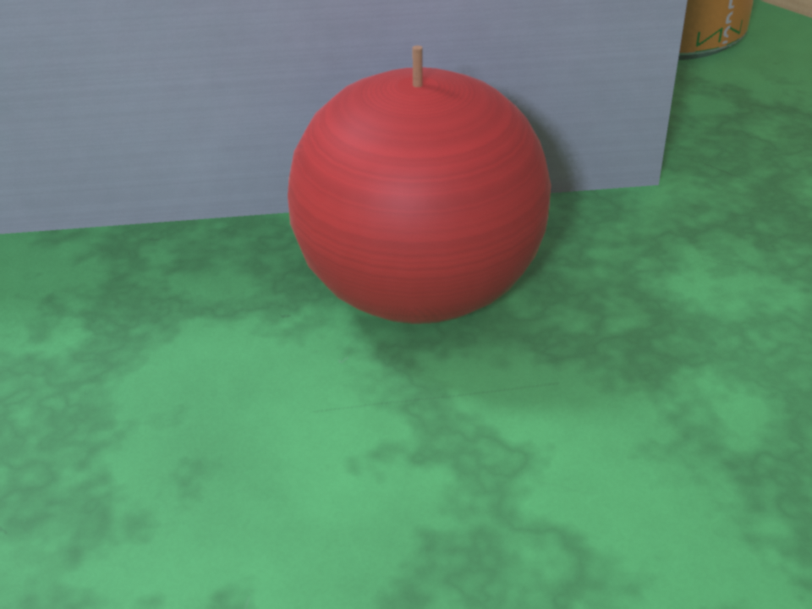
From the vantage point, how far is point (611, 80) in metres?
0.323

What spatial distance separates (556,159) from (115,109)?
0.140 metres

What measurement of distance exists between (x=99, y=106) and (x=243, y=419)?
0.112 meters

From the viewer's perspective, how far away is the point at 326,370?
27.7cm

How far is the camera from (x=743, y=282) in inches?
12.01

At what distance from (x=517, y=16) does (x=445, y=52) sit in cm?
2.4

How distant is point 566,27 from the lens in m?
0.311

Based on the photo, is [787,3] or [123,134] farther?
[787,3]

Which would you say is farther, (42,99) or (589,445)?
(42,99)

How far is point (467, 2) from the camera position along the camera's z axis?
11.91 inches

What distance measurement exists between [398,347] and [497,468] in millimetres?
51

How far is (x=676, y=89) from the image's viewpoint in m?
0.405

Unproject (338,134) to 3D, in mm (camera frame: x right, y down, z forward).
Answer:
(-17, -43, 258)

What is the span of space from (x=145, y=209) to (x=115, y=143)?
0.081 feet

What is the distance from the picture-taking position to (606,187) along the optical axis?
0.347m

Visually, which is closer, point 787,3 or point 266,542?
point 266,542

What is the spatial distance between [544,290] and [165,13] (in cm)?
13.5

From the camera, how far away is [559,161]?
1.113 ft

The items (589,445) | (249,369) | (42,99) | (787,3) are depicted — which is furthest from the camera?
(787,3)

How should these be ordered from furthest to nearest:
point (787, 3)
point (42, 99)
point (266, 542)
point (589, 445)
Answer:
point (787, 3)
point (42, 99)
point (589, 445)
point (266, 542)

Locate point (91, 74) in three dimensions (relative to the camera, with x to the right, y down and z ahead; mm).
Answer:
(-92, -67, 303)

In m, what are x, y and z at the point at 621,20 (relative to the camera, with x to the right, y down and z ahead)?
(0.065, -0.085, 0.311)

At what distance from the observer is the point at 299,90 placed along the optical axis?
0.313 m
